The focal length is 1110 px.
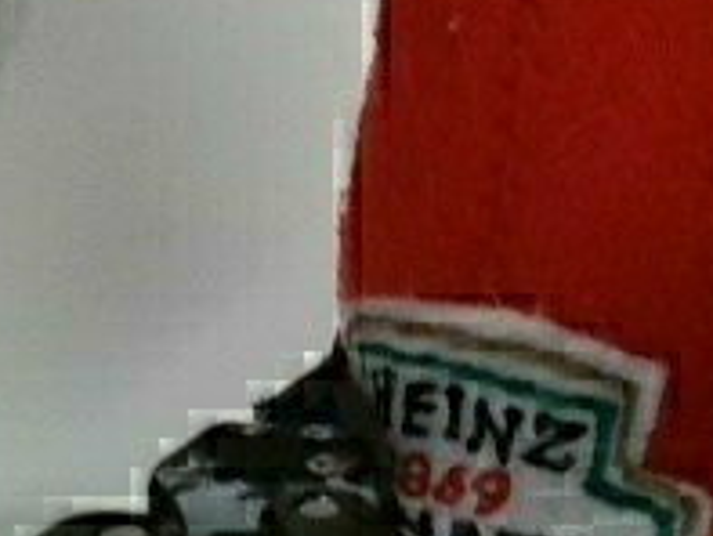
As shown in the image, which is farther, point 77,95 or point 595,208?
point 77,95

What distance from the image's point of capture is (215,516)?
0.374 ft

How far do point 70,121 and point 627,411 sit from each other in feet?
0.849

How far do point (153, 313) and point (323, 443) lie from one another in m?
0.228

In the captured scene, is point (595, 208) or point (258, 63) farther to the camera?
point (258, 63)

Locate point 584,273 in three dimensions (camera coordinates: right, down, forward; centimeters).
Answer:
(2.7, 0.1, 13.4)

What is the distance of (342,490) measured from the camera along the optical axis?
114mm

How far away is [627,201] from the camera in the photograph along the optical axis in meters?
0.134

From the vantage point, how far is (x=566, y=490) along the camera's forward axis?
138 millimetres

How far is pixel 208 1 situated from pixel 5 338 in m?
0.125

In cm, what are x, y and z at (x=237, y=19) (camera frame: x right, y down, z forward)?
(-3.9, -8.0, 35.6)

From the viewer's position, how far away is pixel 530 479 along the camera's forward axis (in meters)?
0.138

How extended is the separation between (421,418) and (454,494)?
0.010 metres

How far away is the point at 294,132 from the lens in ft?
1.156

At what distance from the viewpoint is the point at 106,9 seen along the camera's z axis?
1.167 ft

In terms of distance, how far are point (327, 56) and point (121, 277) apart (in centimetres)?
9.6

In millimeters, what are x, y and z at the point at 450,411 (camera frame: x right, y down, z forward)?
(11, 17, 137)

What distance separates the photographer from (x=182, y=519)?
111 millimetres

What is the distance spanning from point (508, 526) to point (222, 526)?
0.134 ft

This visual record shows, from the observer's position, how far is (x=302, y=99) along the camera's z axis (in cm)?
35.3
